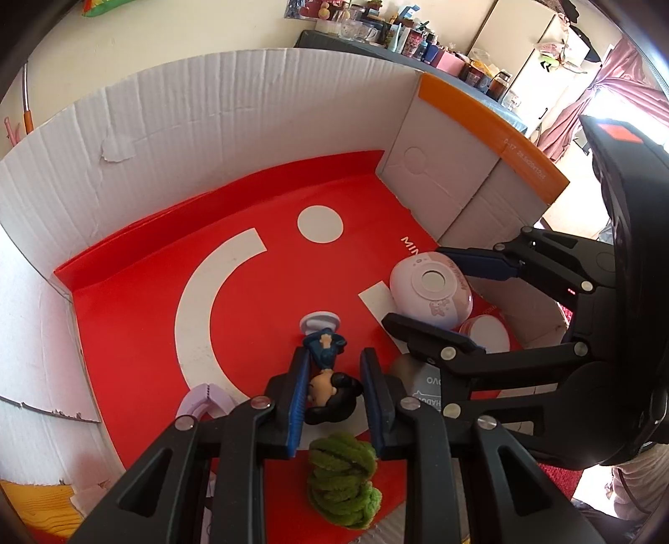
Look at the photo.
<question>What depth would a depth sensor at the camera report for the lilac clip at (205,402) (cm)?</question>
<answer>about 9.2 cm</answer>
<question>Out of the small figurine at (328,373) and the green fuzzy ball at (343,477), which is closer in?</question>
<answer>the green fuzzy ball</answer>
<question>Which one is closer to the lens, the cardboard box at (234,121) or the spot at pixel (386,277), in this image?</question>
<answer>the cardboard box at (234,121)</answer>
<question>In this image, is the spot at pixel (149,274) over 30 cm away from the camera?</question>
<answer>no</answer>
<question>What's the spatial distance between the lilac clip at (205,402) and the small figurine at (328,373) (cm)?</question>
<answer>about 5.6 cm</answer>
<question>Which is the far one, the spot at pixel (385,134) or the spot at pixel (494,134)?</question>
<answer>the spot at pixel (385,134)</answer>
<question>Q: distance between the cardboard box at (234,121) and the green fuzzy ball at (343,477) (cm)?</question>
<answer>about 17.4 cm</answer>
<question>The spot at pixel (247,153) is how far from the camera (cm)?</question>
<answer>about 12.9 cm</answer>
